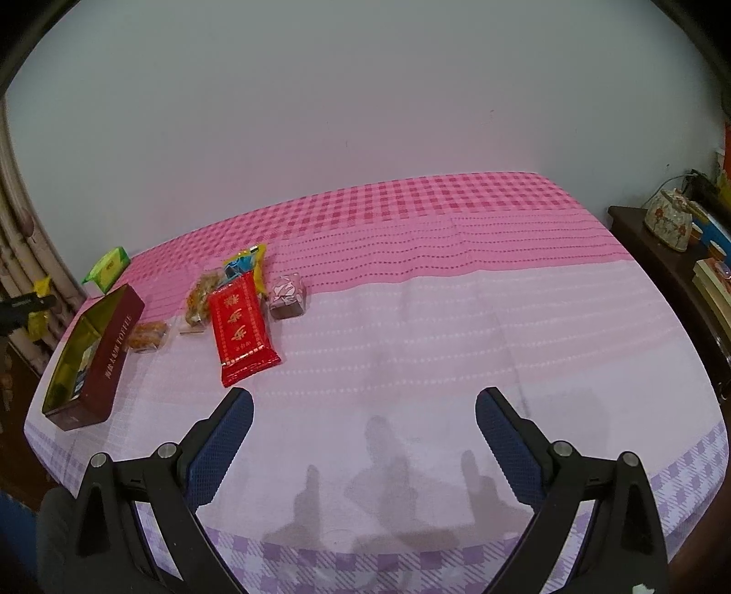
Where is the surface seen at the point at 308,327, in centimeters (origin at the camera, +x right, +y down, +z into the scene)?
(-5.5, 1.6, 26.7)

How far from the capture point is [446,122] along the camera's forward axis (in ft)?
1.324

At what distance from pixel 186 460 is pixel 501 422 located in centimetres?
9.7

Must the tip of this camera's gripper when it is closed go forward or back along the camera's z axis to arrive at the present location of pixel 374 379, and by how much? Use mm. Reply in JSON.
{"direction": "forward", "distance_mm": 85}

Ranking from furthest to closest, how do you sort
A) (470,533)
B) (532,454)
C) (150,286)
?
(150,286) → (470,533) → (532,454)

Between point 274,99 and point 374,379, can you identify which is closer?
point 374,379

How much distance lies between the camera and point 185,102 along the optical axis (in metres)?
0.348

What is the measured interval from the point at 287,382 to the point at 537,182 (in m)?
0.514

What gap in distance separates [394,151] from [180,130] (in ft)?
1.437

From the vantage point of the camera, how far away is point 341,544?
13.1 centimetres

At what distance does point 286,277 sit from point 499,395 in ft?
0.826

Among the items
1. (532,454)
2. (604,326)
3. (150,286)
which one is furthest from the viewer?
(150,286)

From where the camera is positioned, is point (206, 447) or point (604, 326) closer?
point (206, 447)

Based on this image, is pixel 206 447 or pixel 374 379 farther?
pixel 374 379

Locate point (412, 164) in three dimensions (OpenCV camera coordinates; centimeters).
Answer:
(8.6, -27.0, 46.7)

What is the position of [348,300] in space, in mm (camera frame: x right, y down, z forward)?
(-17, -11, 282)

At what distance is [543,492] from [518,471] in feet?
0.046

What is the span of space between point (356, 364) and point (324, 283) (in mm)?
116

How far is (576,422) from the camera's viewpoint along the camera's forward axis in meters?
0.150

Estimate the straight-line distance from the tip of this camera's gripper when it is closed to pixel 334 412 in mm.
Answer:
85

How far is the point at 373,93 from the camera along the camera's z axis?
1.230ft

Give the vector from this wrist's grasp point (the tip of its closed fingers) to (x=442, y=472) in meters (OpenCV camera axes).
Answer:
(0.048, 0.067, 0.026)

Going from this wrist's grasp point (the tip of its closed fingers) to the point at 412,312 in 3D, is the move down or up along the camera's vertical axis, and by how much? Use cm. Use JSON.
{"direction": "up", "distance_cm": 3.5}

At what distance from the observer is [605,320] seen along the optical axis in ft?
0.649

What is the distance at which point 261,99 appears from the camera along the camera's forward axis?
1.222 feet

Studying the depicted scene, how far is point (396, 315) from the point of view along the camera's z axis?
0.841ft

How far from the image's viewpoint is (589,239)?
0.925 ft
